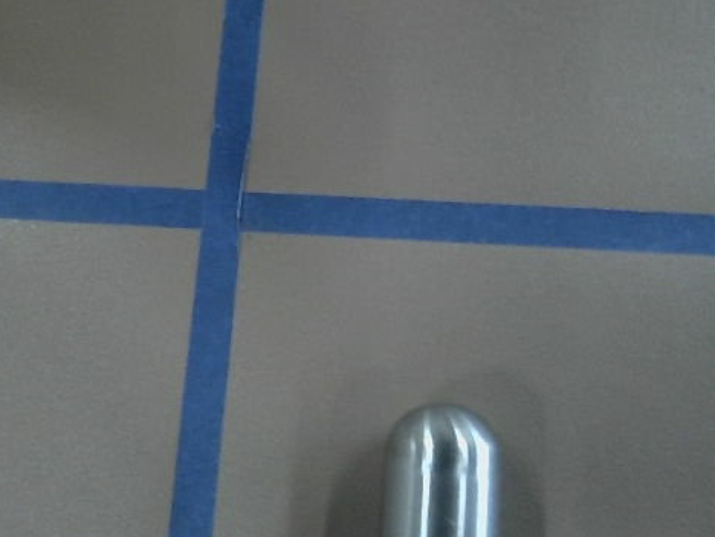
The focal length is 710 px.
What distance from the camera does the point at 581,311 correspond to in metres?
0.162

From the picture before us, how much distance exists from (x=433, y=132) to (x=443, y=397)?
0.063 metres

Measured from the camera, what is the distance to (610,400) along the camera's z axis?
15.8 cm

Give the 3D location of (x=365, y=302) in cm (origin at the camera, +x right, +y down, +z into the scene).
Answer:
(0.2, 0.8, 16.5)

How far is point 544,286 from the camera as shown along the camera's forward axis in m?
0.164

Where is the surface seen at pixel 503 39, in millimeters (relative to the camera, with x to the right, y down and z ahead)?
(36, -56, 176)

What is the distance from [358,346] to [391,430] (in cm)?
2.0

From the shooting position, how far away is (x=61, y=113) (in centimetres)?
17.8

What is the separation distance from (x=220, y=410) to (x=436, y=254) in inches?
2.42

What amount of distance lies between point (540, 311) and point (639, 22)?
7.6 cm

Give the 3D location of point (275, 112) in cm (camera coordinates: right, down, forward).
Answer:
(-2.0, -3.8, 17.6)

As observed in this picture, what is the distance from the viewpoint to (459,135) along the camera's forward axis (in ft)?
0.564

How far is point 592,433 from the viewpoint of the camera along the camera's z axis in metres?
0.157

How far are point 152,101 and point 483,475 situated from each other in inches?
4.66

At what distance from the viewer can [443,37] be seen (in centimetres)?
17.7

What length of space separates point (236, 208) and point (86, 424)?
0.199 ft

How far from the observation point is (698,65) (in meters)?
0.172

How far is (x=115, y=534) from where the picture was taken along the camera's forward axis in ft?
0.517
